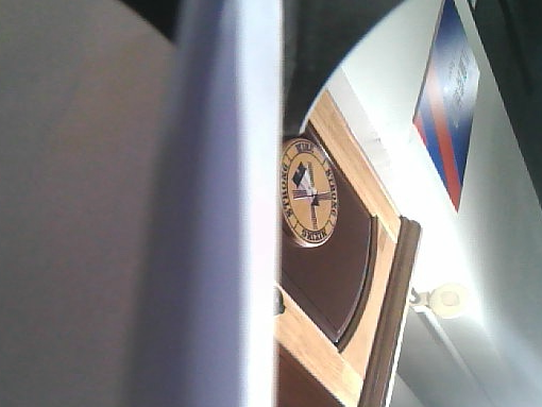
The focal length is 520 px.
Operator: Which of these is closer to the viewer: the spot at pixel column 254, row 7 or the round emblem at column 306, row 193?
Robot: The spot at pixel column 254, row 7
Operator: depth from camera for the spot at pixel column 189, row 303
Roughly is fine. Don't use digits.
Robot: Nine centimetres
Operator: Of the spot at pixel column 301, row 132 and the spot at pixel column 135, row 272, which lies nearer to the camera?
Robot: The spot at pixel column 135, row 272
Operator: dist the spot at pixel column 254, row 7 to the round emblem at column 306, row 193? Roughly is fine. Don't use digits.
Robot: Sixty-five centimetres
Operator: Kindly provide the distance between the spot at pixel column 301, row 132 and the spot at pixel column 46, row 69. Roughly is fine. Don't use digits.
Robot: Forty-six centimetres
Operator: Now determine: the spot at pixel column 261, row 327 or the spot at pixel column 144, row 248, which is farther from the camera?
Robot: The spot at pixel column 144, row 248
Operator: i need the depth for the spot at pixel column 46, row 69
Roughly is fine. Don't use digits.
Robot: Thirty-four centimetres
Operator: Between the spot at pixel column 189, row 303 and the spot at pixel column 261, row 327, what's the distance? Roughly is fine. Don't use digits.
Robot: Three centimetres
